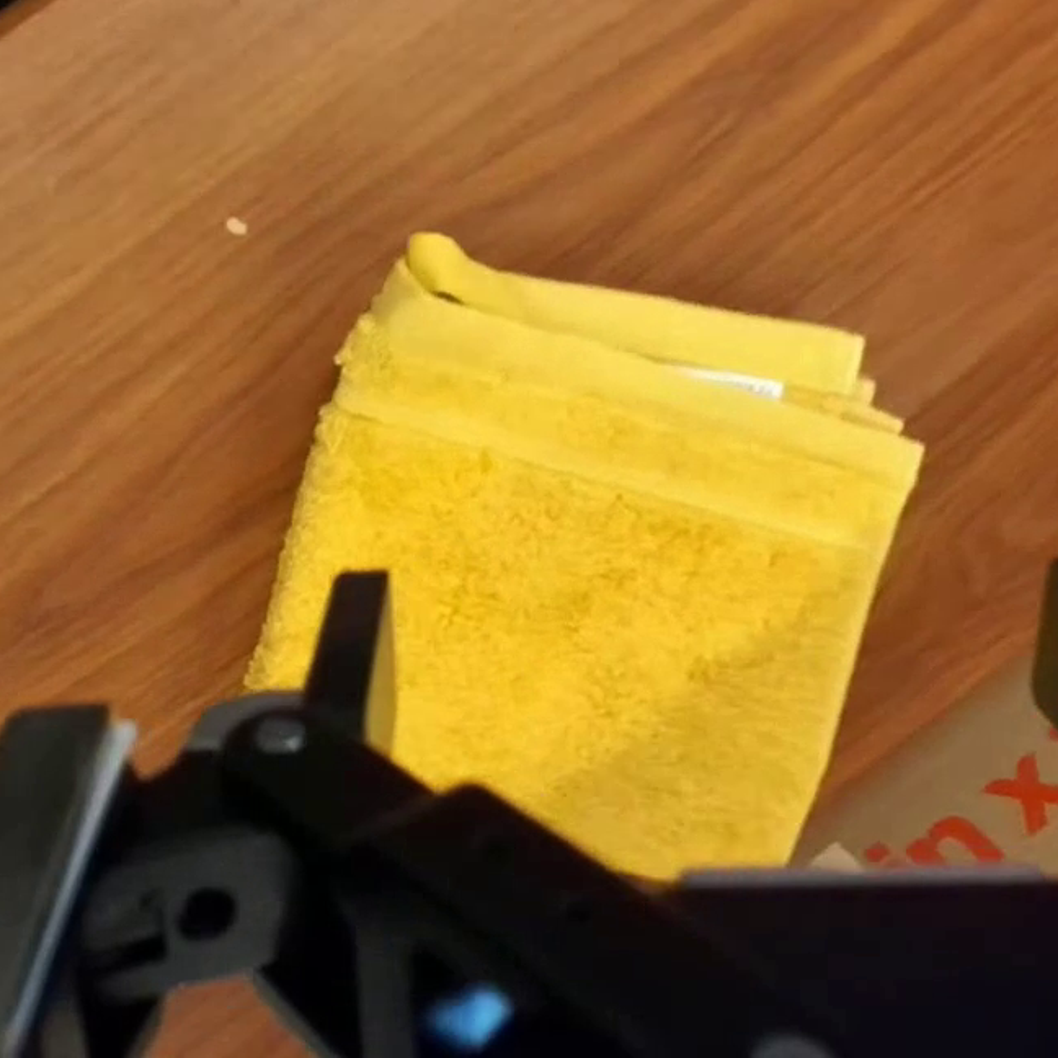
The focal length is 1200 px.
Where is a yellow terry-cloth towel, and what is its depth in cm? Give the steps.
Location: (595, 586)
Endpoints: (306, 467), (860, 640)
Apparent size = √((860 - 306)² + (640 - 467)²) = 580 px
True size ≈ 17.8 cm
Distance = focal length · true size / apparent size = 1200 · 17.8 / 580 = 36.8 cm
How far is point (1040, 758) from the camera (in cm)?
38.2
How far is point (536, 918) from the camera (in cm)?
8.3
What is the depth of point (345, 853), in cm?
9.4
